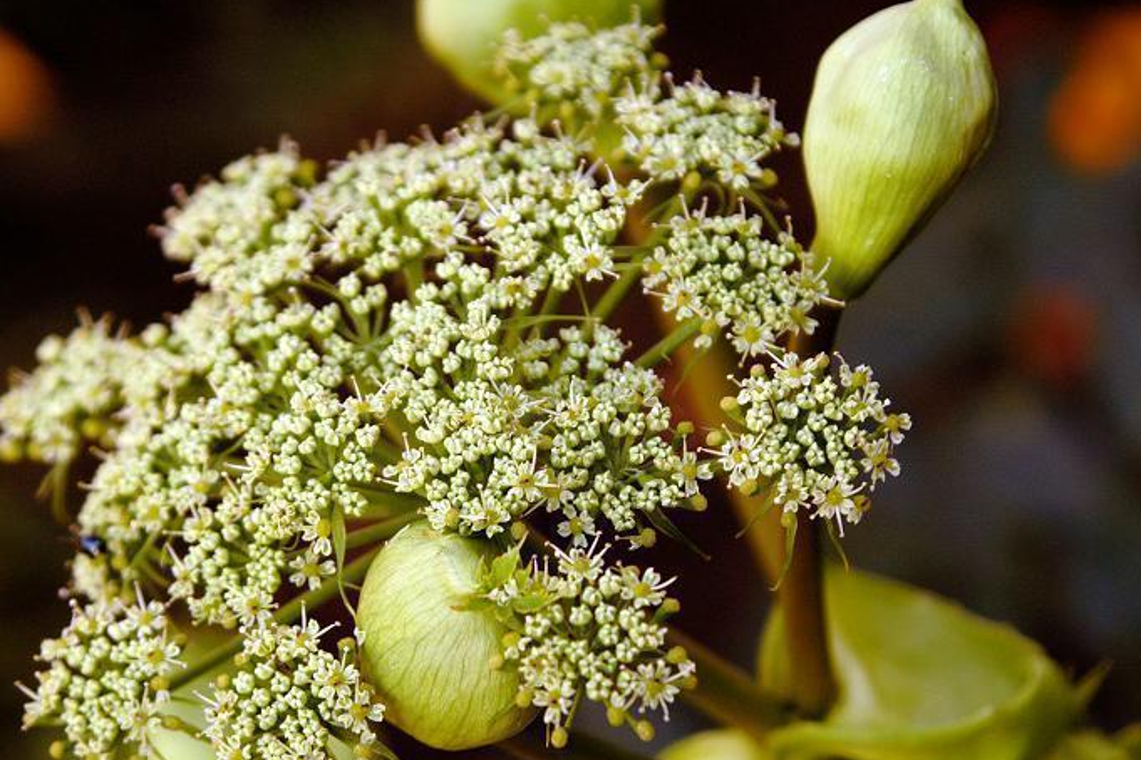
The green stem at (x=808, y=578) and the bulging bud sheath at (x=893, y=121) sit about 7 centimeters from each other.
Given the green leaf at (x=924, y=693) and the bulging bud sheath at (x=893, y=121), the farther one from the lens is the green leaf.
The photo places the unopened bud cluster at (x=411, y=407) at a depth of 24 centimeters.
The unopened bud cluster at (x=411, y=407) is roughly 12 centimeters across.
